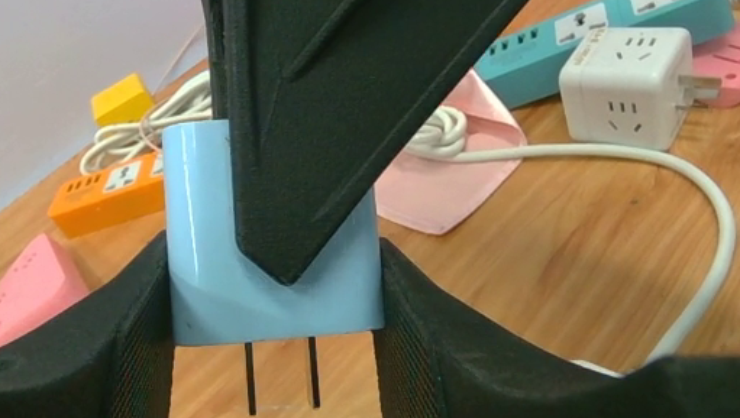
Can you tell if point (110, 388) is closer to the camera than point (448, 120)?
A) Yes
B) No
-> A) Yes
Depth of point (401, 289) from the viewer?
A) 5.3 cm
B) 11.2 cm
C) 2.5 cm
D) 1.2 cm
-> B) 11.2 cm
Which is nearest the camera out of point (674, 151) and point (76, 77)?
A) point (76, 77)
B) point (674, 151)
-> B) point (674, 151)
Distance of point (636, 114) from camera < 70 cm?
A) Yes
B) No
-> A) Yes
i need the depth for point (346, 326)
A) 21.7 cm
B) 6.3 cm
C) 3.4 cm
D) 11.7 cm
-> D) 11.7 cm
